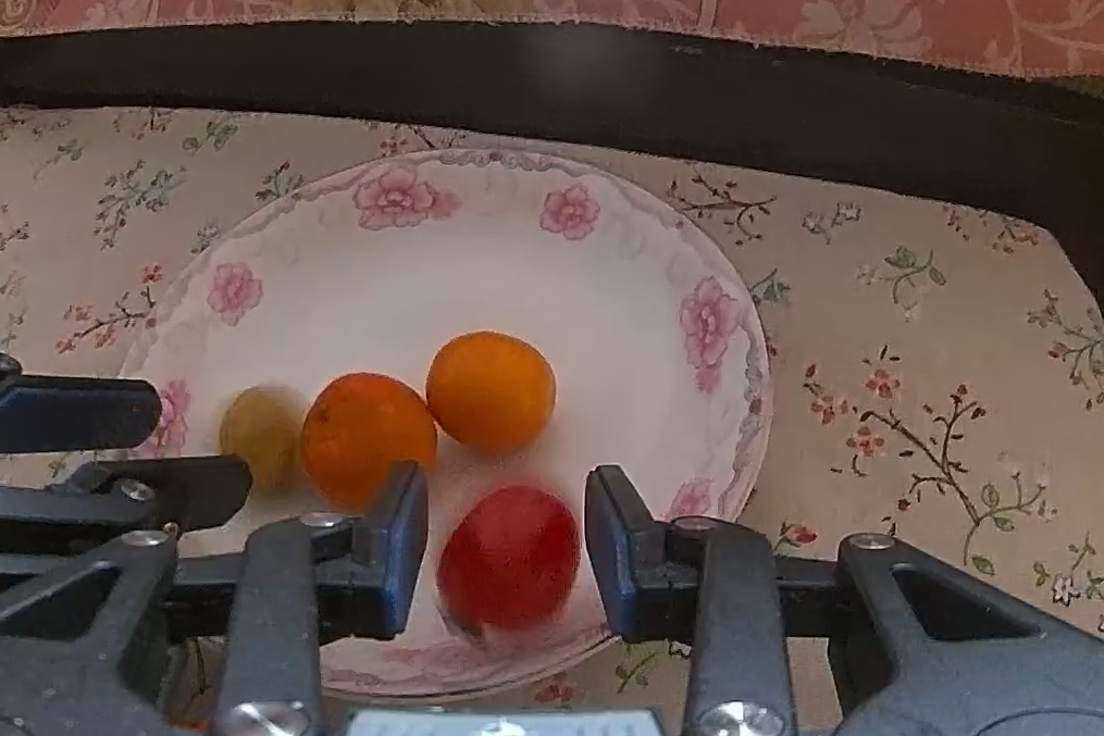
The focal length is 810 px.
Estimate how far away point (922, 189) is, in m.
0.28
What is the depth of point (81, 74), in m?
0.39
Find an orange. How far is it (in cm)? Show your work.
Pixel: (491, 386)
Edges: (433, 363), (548, 420)
Apparent size = √((548 - 433)² + (420 - 363)²) = 128 px
Actual size ≈ 3.4 cm
Distance = focal length · actual size / apparent size = 810 · 3.4 / 128 = 21.5 cm
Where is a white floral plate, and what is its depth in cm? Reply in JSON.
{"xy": [387, 259], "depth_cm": 27.5}
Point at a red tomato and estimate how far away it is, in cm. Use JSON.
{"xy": [508, 563], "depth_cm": 13.4}
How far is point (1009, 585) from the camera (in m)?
0.18
